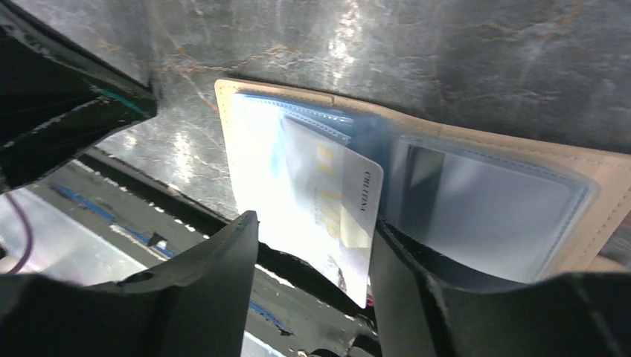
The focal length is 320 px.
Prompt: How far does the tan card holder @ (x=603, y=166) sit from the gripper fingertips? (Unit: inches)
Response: The gap is 4.2 inches.

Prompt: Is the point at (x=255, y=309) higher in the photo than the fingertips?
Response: No.

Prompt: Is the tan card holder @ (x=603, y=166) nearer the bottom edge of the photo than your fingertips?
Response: No.

